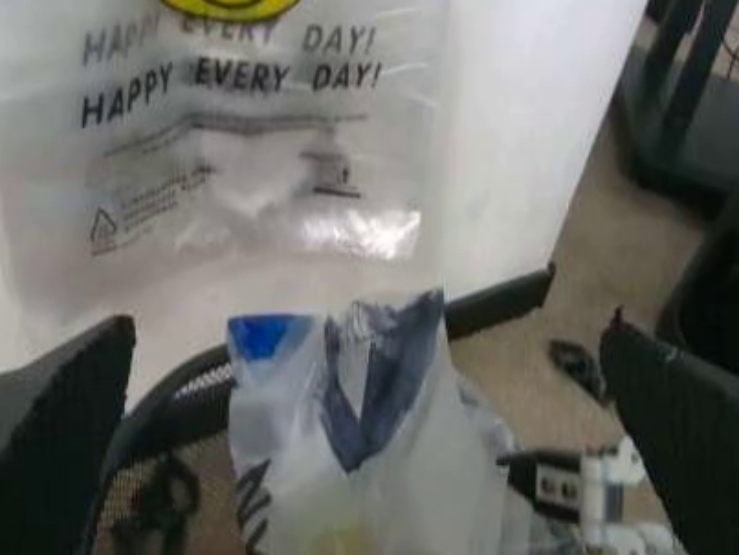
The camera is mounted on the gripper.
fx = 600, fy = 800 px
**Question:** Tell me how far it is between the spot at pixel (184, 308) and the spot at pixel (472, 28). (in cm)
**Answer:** 31.6 centimeters.

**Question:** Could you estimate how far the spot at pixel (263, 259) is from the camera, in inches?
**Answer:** 21.2 inches.

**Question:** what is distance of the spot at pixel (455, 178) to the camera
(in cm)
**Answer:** 63.9 centimeters.

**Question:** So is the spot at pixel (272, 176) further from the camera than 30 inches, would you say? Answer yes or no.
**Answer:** No.

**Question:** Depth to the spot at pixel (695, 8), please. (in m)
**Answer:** 1.275 meters.

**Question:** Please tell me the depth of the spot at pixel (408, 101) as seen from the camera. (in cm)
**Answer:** 45.4 centimeters.

